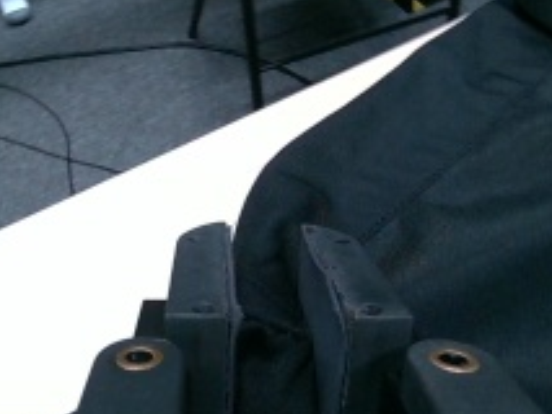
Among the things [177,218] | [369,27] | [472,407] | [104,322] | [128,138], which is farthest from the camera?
[369,27]

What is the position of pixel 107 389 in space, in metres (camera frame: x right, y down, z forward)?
(-0.020, 0.022, 0.063)

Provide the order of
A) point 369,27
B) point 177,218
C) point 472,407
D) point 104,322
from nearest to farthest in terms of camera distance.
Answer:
point 472,407 → point 104,322 → point 177,218 → point 369,27

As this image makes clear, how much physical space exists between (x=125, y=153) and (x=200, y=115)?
0.19m

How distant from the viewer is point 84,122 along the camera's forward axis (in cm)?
124.8

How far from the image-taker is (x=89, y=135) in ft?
4.02

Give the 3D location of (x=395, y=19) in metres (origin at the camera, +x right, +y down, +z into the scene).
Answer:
(0.287, -0.460, 1.453)

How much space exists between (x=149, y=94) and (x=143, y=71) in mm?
82

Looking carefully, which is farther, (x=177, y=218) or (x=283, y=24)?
(x=283, y=24)

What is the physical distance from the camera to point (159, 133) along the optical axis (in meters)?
1.23

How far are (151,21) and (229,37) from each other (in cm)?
21.7

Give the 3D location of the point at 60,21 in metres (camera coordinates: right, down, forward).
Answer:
(-0.573, -0.493, 1.467)

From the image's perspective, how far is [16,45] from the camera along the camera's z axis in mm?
1413

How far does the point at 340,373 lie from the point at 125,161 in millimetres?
1152

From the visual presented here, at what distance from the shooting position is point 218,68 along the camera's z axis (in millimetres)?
1352

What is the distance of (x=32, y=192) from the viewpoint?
113.1 cm

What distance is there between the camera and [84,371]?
0.914 ft

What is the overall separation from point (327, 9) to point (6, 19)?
842 millimetres

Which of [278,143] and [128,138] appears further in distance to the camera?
[128,138]

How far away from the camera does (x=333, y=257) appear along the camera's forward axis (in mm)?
100

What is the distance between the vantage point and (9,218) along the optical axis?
3.581 feet

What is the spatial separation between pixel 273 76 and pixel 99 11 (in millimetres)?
538

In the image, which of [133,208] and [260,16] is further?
[260,16]
